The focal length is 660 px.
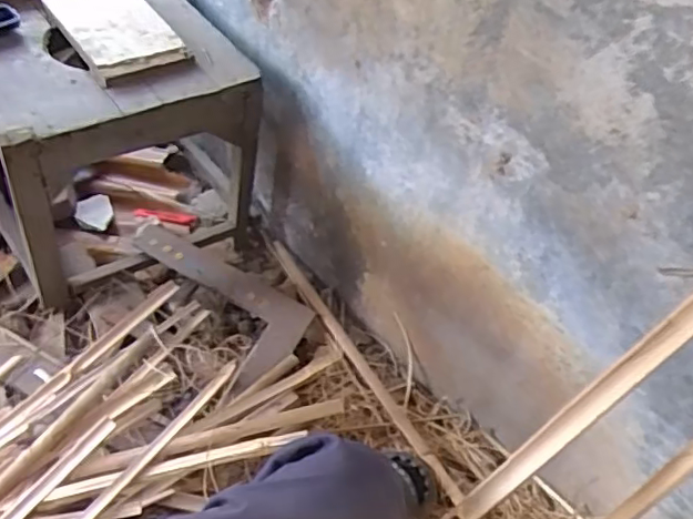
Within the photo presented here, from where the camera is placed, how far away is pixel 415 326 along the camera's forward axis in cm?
115.2

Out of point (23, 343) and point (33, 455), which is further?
point (23, 343)

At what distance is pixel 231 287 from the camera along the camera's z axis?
125.8 centimetres

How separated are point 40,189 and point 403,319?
0.631 meters

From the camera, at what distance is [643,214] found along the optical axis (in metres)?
0.726

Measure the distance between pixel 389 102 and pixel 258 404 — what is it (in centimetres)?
53.0

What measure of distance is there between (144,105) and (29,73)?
0.199 m

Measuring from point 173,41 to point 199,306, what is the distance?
1.542ft

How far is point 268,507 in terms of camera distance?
527 millimetres

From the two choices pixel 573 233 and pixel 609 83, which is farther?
pixel 573 233

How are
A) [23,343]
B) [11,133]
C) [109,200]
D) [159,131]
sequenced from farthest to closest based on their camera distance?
[109,200]
[23,343]
[159,131]
[11,133]

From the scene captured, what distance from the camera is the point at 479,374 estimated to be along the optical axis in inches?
42.40

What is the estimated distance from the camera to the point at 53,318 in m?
1.211

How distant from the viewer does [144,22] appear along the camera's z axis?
1.104m

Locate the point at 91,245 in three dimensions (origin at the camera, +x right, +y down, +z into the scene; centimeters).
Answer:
(-52.8, -2.9, 134.9)

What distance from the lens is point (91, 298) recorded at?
1239mm

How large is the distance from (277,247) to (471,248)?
542mm

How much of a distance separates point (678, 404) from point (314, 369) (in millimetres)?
580

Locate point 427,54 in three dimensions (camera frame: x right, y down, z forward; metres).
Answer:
(0.104, -0.265, 0.857)

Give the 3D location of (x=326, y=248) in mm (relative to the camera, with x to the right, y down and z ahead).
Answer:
(-40, -21, 1291)

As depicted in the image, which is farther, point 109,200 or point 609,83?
point 109,200

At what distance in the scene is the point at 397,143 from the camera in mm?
981

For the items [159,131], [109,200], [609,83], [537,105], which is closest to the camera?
[609,83]
